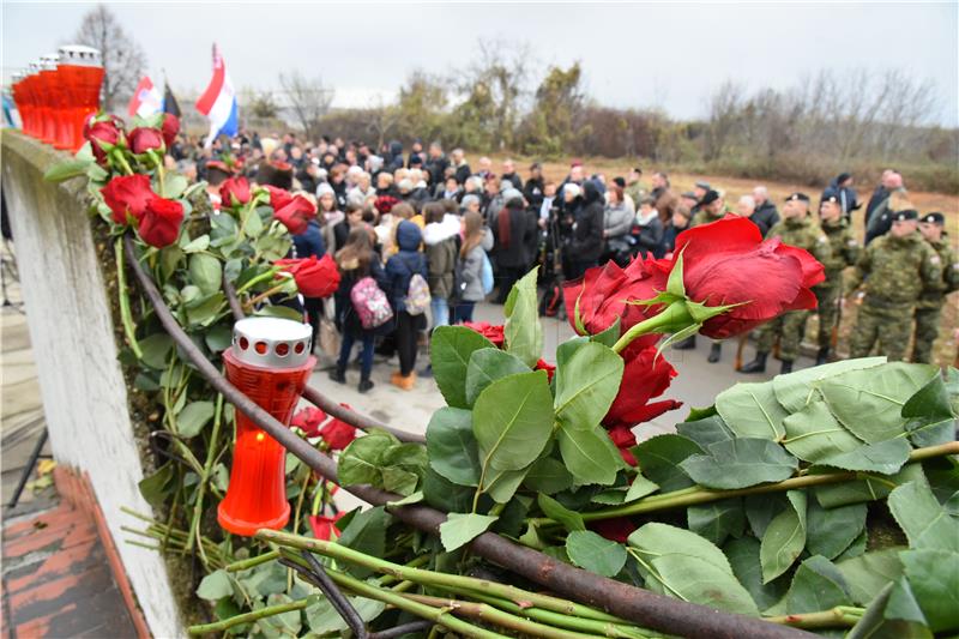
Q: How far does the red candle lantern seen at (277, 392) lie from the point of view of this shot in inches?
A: 32.8in
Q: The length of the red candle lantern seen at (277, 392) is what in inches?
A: 9.1in
